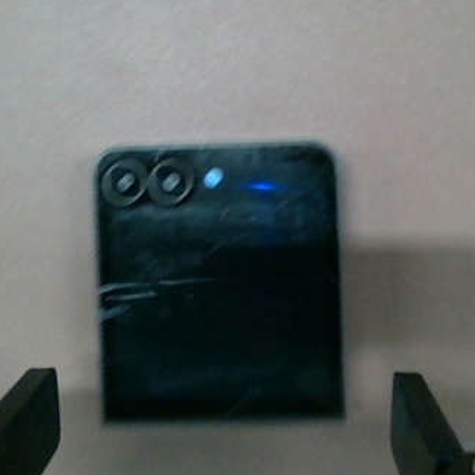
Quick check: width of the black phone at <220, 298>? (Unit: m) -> 0.07
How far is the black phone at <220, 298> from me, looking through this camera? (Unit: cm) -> 17
